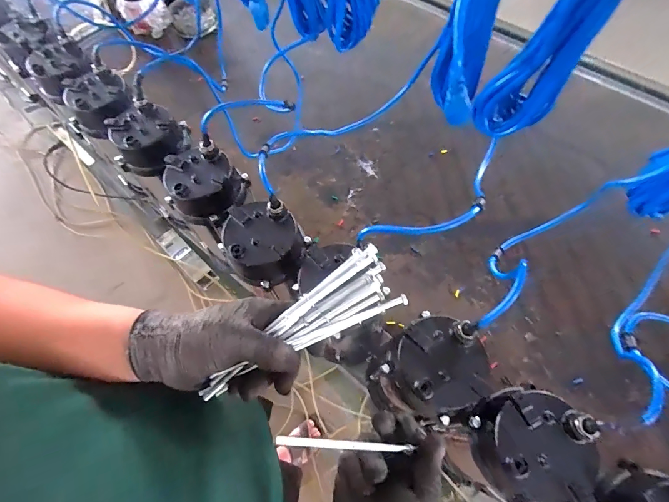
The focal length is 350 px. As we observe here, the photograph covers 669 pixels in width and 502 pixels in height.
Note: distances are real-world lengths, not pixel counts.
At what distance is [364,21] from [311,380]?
1.233 m

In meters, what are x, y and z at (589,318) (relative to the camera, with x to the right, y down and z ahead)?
(0.504, 0.133, 0.694)

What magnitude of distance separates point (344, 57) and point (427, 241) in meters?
0.626

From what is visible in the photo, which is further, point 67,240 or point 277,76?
point 67,240

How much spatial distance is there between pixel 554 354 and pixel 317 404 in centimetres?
91.6

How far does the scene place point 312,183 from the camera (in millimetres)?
873

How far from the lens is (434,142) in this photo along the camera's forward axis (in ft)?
2.871

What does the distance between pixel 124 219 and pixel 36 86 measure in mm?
1079

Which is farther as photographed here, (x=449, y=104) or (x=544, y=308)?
(x=544, y=308)

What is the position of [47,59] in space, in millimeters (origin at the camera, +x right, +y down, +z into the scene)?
(-581, -386, 710)

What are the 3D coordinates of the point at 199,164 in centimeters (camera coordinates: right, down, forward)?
(-22.5, -14.4, 58.8)

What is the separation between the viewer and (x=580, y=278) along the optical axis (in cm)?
72.8

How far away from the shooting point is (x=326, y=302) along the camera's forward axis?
0.344 meters

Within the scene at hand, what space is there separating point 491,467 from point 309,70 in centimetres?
103.2

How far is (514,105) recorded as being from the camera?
1.654 feet

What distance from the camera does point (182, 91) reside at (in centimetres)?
104.8

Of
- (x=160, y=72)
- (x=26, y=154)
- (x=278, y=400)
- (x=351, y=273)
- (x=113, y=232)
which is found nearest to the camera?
(x=351, y=273)

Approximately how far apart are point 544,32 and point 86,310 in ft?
1.778

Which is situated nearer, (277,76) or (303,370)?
(277,76)

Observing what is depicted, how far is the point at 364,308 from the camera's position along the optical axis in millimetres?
345

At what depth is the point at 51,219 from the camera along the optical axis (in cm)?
182.9

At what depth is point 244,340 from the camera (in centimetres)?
30.1

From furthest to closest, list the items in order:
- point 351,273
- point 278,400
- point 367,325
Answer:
1. point 278,400
2. point 367,325
3. point 351,273
